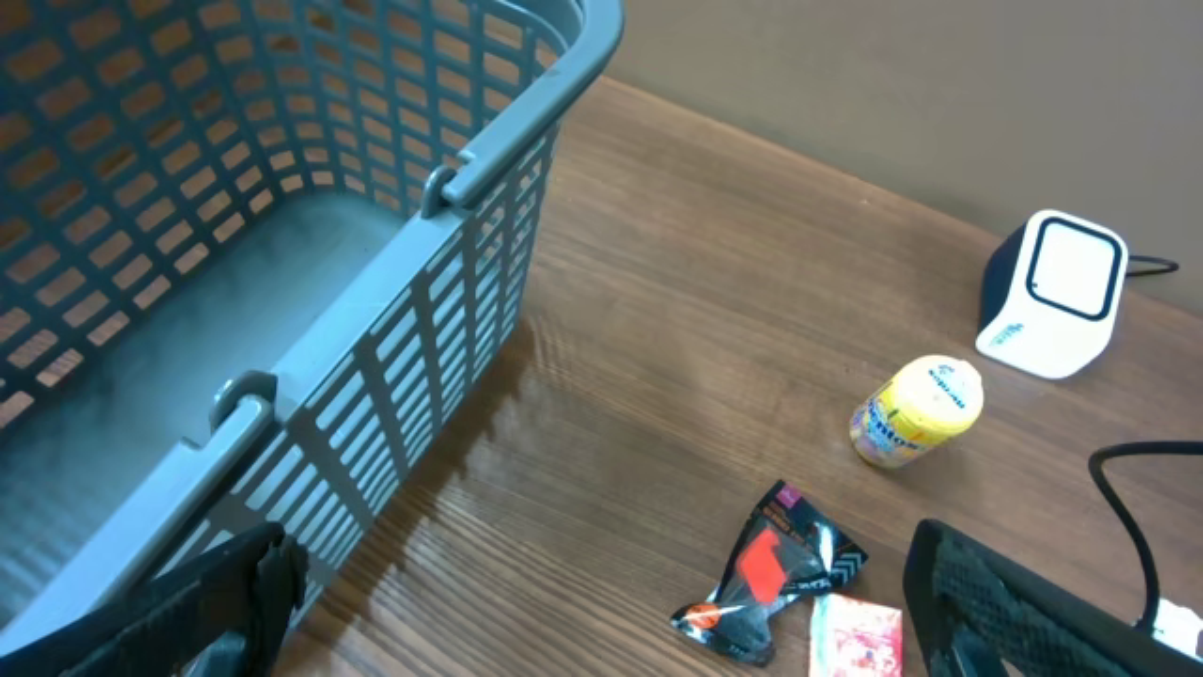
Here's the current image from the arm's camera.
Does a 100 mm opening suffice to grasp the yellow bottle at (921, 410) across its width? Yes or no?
yes
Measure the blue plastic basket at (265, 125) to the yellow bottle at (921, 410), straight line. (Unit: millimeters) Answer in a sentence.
The estimated distance from the yellow bottle at (921, 410) to the blue plastic basket at (265, 125) is 525 mm.
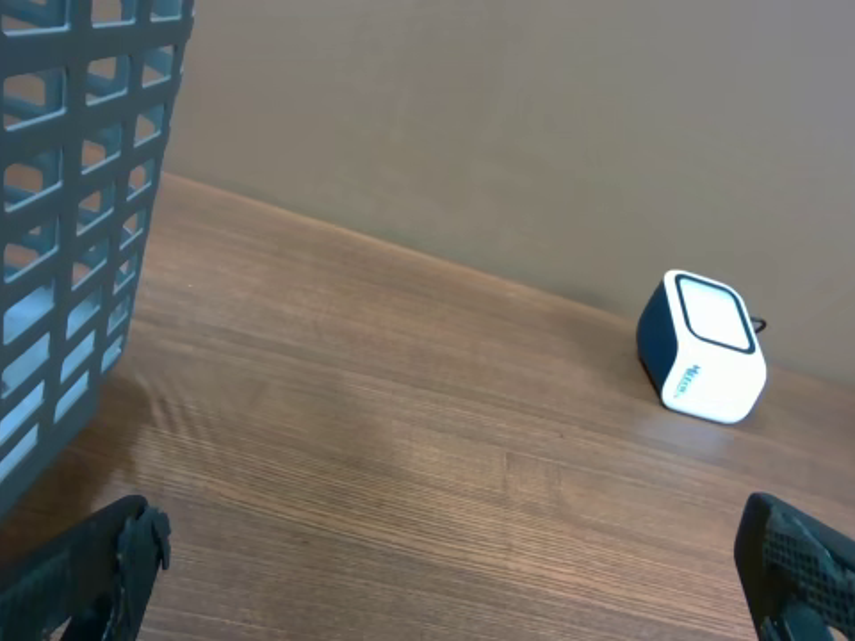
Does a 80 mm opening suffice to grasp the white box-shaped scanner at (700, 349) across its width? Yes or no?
no
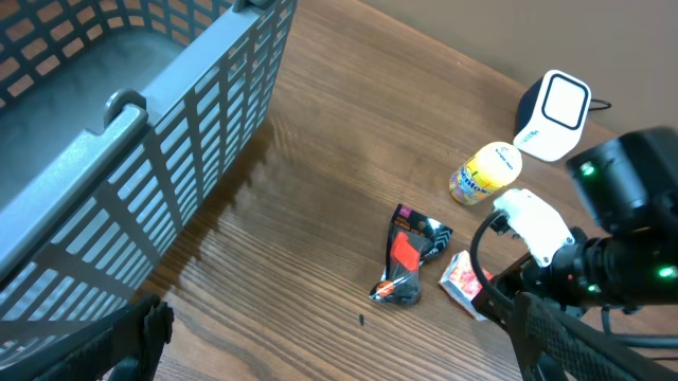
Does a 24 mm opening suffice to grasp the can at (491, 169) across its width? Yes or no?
no
